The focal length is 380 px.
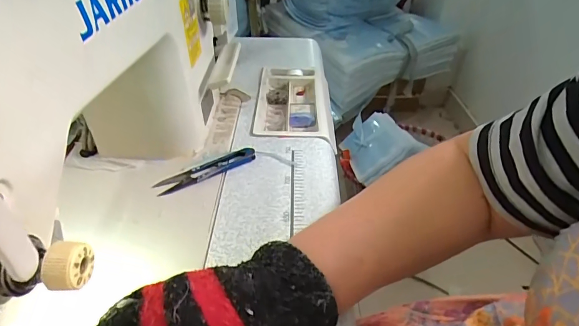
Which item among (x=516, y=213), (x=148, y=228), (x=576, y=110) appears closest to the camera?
(x=576, y=110)

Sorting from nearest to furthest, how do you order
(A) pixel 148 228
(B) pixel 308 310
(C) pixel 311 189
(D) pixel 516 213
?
(B) pixel 308 310 < (D) pixel 516 213 < (A) pixel 148 228 < (C) pixel 311 189

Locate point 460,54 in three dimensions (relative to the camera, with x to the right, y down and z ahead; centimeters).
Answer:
(70.6, -44.7, 158.1)

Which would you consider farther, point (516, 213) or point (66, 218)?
point (66, 218)

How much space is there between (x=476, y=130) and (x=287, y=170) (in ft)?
0.594

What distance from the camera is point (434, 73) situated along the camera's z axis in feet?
5.329

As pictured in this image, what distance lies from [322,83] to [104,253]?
15.00 inches

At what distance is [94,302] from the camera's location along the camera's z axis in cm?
29.8

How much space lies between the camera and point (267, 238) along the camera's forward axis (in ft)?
1.080

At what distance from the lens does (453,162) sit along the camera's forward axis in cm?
31.9

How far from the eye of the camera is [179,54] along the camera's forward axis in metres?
0.355

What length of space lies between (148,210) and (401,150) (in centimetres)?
85.5

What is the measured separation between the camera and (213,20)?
408 millimetres

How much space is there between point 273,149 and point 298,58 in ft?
1.220

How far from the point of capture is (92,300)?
0.982 feet

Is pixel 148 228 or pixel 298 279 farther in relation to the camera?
pixel 148 228

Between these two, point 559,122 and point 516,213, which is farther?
point 516,213

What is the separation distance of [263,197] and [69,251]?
0.226 meters

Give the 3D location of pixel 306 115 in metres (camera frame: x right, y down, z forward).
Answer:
(0.022, -0.061, 0.493)

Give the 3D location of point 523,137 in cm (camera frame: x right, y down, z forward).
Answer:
(17.1, -1.8, 28.0)

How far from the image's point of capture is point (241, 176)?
391 millimetres

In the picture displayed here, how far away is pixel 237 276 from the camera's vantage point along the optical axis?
235 millimetres

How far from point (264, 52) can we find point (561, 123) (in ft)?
1.646
